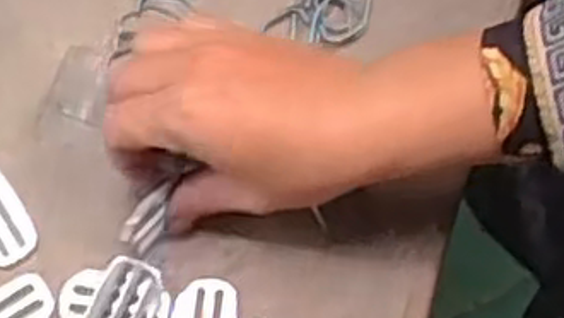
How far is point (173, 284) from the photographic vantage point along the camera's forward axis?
0.489m

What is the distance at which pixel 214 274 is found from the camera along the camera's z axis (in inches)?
19.29

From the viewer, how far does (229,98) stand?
419 mm

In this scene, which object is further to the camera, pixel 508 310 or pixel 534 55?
pixel 508 310

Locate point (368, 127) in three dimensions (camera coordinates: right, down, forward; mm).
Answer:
(33, -12, 424)

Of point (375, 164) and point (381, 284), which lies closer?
point (375, 164)

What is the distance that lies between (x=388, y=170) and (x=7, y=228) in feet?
0.580

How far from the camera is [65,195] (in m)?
0.502

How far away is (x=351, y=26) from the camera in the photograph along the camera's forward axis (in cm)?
52.3

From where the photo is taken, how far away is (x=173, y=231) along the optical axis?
490 mm

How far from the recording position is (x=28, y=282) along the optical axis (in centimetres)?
49.2

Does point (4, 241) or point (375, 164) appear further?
point (4, 241)

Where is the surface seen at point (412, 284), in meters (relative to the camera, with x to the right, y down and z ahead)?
(0.057, 0.055, 0.487)

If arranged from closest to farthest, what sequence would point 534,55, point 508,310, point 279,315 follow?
point 534,55
point 279,315
point 508,310

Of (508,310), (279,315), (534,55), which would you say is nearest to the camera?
(534,55)

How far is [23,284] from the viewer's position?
0.492 meters

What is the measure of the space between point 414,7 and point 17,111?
0.623 ft

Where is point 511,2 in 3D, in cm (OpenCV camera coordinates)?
(10.9, -7.4, 52.6)

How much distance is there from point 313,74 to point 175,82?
0.054 m

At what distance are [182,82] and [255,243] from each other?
9.9 cm

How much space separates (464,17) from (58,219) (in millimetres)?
209

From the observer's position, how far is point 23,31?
20.33 inches
